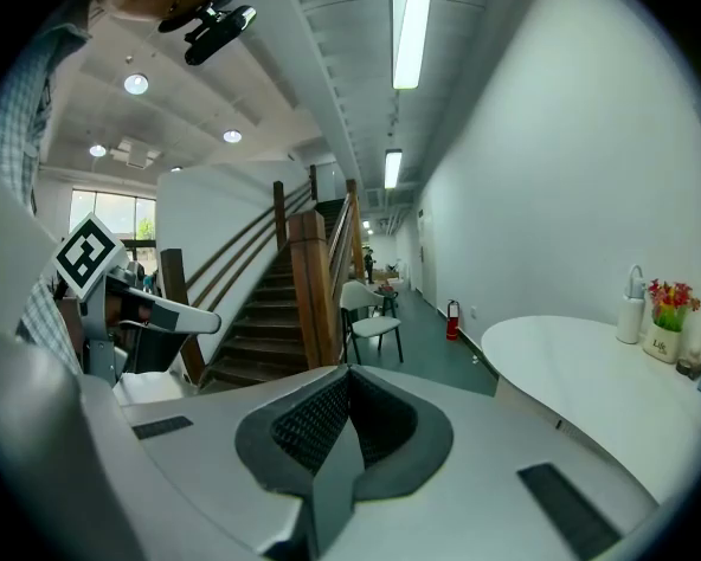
How far away does the red fire extinguisher at (451, 320) sit from the point where this was shot? Measure in m. Tell me briefly.
Looks like 1.82m.

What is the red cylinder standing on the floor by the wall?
A fire extinguisher

How far into the scene is the spot at (268, 197), counting from the camera? Measure in m. Tell me briefly.
Roughly 2.88m.

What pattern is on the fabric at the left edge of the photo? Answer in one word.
Checked

Is the camera closer to the chair at (370, 320) than to the spot at (278, 210)?
yep

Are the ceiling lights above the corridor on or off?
The ceiling lights above the corridor are on.

